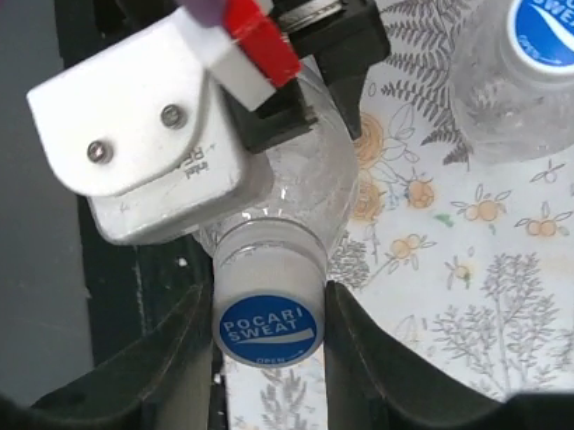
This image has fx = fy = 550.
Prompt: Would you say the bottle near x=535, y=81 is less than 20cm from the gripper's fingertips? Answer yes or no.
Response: yes

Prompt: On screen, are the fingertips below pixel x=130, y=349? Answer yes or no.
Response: No.

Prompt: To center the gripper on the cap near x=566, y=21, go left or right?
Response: Right, I think.

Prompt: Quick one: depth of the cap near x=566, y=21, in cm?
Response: 14.2cm or so.

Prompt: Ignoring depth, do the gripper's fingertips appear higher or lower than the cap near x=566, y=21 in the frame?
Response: The gripper's fingertips are lower in the frame.

